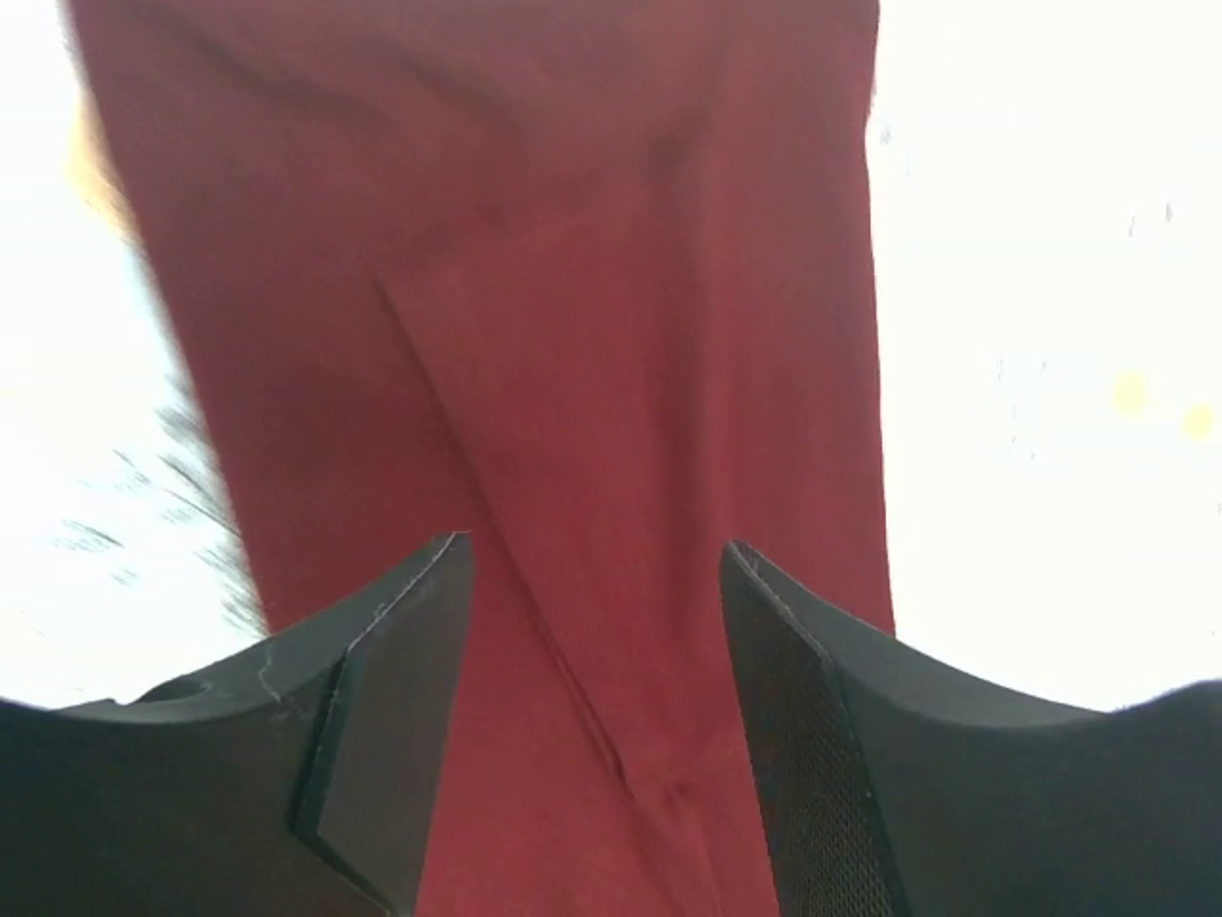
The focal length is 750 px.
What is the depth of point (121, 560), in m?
0.214
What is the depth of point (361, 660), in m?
0.086
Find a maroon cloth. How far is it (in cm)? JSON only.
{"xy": [516, 272], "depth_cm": 22.6}
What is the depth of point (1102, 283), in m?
0.286
